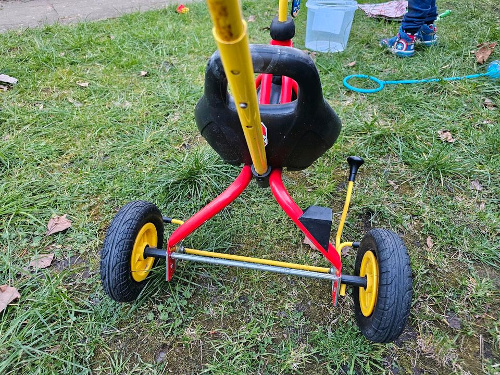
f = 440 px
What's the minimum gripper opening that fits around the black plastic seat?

0.268 m

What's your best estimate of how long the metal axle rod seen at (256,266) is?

0.472 m

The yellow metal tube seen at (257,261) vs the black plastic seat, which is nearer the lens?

the black plastic seat

